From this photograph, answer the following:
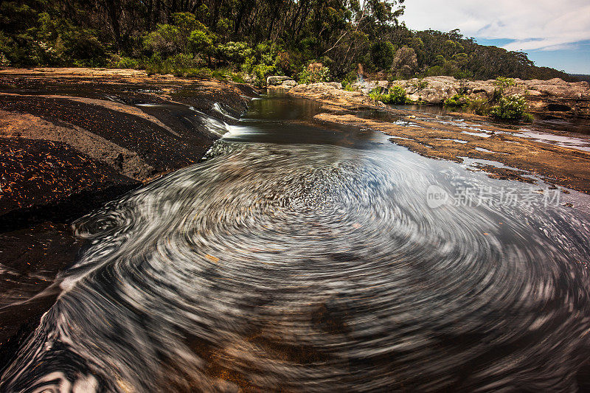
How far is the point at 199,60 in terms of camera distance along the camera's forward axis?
21.8m

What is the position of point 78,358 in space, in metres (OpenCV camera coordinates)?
(-1.30, 0.98, 1.33)

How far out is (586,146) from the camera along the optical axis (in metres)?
7.93

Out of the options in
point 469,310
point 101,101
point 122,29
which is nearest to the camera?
point 469,310

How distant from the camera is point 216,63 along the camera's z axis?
82.7ft

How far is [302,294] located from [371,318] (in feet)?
1.98

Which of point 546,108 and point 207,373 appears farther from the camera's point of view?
point 546,108

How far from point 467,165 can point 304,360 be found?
19.5ft

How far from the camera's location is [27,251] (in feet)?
6.75

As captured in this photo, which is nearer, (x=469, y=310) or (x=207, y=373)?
(x=207, y=373)

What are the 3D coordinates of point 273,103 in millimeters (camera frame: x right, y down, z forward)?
(-1439, -6145, 14594)

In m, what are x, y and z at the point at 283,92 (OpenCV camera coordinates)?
(-1.13, -10.31, 21.89)

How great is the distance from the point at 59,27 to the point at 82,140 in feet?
74.6

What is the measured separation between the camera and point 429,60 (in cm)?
5566

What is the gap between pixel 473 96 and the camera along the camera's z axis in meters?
21.3

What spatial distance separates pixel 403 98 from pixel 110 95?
22.1 meters

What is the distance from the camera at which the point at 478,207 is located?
11.9 feet

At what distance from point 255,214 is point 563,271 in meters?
3.63

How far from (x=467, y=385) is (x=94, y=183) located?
4442 millimetres

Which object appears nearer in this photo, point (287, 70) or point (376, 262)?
point (376, 262)

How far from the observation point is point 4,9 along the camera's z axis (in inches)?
626

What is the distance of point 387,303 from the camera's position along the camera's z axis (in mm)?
1949

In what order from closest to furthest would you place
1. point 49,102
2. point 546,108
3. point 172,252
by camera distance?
point 172,252 < point 49,102 < point 546,108
